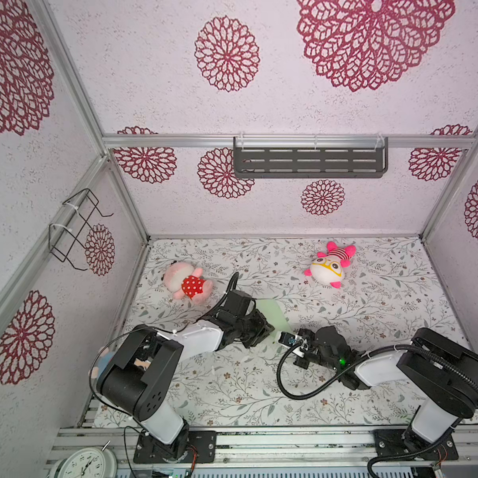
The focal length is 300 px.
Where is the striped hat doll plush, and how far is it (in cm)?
(95, 372), 81.8 cm
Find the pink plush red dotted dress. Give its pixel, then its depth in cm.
(183, 280), 101.2 cm
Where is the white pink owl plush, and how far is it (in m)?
(328, 269), 1.032 m
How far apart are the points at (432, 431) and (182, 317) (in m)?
0.763
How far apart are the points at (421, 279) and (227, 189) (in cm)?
80.0
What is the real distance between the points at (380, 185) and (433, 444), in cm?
83.4
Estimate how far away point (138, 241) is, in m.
1.258
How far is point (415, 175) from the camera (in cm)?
108.0
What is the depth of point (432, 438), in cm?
62.1
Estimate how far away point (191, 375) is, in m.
0.876
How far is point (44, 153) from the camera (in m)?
0.728
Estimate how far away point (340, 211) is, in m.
1.212
